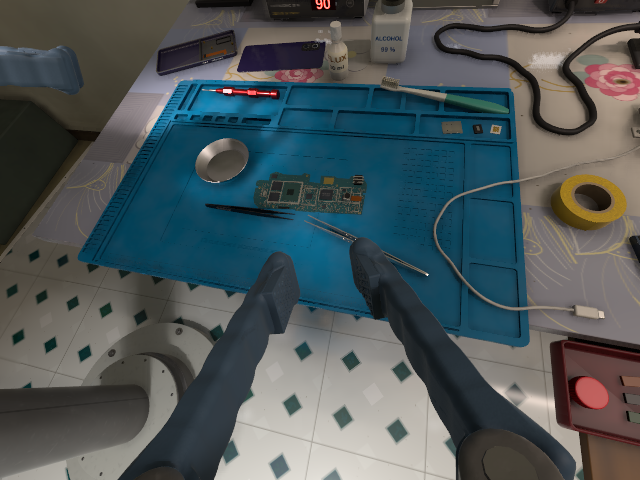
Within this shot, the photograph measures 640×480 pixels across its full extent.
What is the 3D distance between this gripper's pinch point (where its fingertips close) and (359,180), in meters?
0.234

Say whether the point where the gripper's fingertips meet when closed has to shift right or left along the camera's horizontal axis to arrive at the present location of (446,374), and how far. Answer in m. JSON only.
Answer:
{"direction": "right", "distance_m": 0.033}

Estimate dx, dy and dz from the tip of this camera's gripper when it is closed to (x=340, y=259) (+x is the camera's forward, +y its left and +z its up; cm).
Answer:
(16.8, -2.2, -0.5)

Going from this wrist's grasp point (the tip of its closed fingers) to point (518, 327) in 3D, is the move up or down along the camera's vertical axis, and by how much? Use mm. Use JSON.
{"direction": "down", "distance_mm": 69}

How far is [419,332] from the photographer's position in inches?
3.89

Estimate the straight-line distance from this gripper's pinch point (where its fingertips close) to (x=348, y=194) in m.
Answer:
0.213

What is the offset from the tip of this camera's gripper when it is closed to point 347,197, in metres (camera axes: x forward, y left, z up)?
(0.194, -0.033, 0.072)

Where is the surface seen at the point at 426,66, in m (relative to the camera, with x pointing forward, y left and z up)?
(0.467, -0.171, 0.279)

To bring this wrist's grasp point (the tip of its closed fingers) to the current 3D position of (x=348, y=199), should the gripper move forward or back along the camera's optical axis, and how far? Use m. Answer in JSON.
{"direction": "forward", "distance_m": 0.194}

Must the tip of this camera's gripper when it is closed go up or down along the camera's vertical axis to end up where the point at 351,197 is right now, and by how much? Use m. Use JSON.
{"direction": "up", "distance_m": 0.073}

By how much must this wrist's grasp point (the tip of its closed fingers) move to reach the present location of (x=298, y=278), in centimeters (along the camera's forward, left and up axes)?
(16.5, 2.8, -2.7)

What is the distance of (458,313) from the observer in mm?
301

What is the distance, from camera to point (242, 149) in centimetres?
43.0

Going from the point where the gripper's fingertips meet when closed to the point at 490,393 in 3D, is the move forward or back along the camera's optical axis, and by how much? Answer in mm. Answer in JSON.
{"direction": "back", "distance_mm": 102}

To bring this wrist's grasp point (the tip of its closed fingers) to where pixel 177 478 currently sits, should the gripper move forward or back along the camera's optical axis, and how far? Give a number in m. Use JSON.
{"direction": "back", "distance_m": 0.110}

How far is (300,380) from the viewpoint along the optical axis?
3.074 ft

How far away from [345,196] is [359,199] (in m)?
0.018

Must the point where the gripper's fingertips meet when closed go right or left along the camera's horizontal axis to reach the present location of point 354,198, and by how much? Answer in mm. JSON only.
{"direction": "right", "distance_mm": 42}
